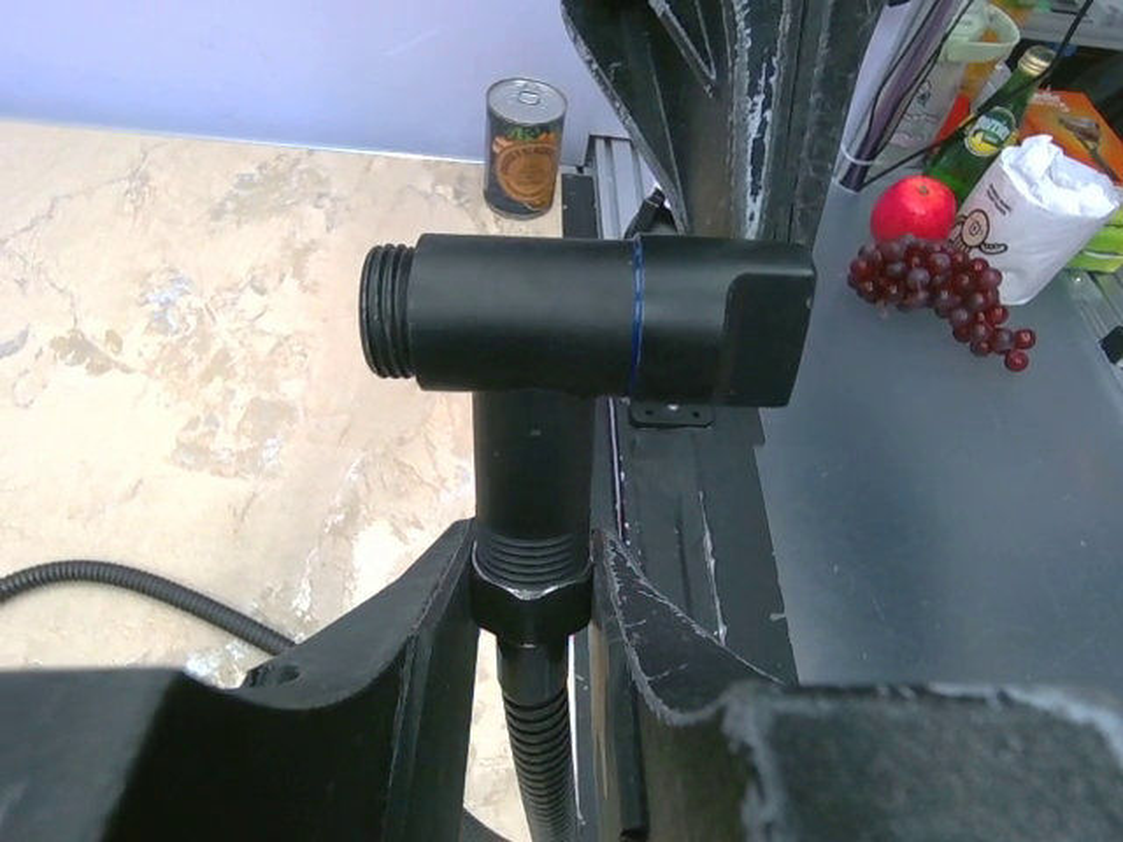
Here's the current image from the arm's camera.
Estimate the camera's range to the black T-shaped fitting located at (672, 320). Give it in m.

I'd say 0.094m.

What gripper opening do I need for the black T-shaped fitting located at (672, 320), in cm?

The black T-shaped fitting located at (672, 320): about 2.2cm.

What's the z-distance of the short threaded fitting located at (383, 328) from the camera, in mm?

Around 94mm.

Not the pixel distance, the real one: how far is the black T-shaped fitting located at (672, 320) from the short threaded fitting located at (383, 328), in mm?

That's roughly 40mm.

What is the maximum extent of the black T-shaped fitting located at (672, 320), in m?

It's 0.062m long.

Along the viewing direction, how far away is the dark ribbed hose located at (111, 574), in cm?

Estimated at 44.0cm.

